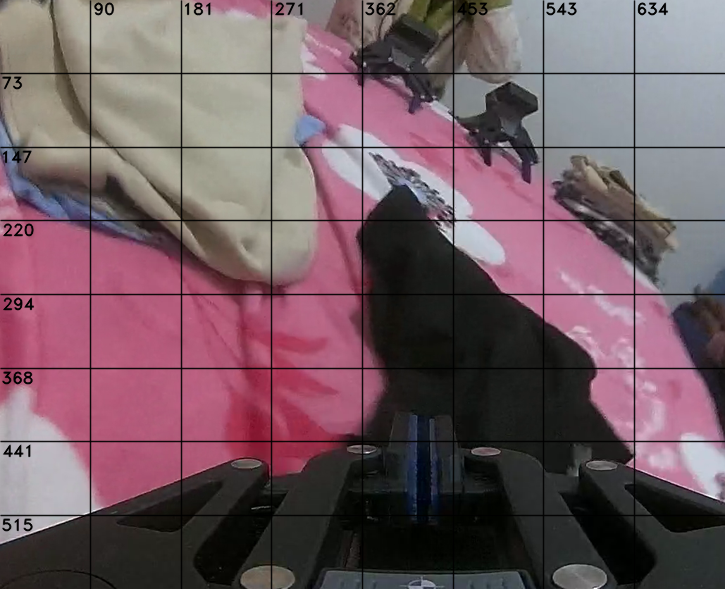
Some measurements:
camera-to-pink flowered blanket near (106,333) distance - 232mm
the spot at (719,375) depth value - 1104mm
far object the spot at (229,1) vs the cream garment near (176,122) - the spot at (229,1)
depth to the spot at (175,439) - 213mm
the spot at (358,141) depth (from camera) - 604mm
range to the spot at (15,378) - 185mm
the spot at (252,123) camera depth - 382mm
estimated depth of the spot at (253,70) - 464mm
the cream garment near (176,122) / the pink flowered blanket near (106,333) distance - 156mm
